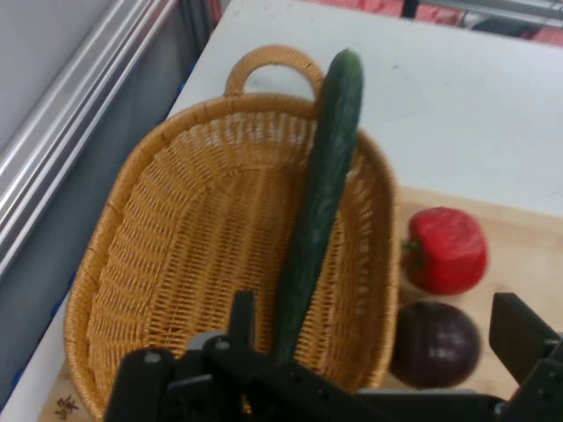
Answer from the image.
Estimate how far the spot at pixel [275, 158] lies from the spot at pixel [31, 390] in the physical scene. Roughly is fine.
approx. 307 millimetres
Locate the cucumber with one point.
[321, 193]
